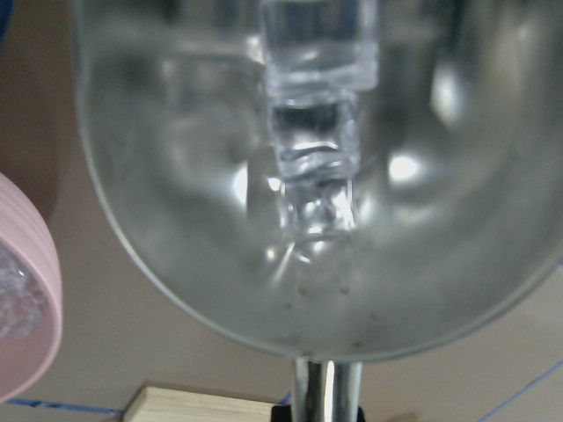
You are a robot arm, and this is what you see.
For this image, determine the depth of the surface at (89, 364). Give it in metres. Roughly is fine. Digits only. 0.40
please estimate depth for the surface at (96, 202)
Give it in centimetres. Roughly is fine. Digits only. 30
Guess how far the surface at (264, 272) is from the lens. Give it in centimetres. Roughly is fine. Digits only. 14
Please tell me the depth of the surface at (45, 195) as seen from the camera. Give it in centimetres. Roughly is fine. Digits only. 29
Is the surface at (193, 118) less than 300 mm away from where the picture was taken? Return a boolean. true
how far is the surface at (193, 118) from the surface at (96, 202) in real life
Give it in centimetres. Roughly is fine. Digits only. 17
